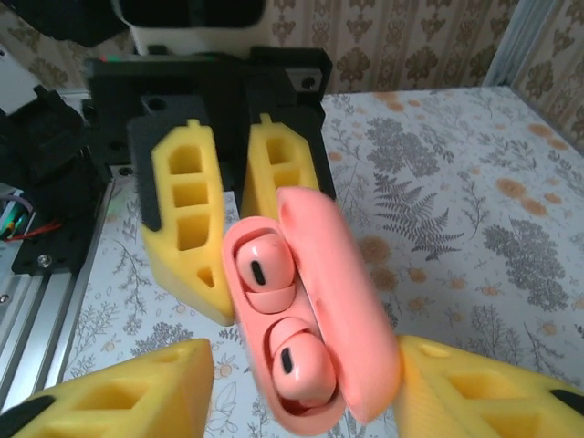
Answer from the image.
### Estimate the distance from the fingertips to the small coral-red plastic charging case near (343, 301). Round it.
approximately 2 centimetres

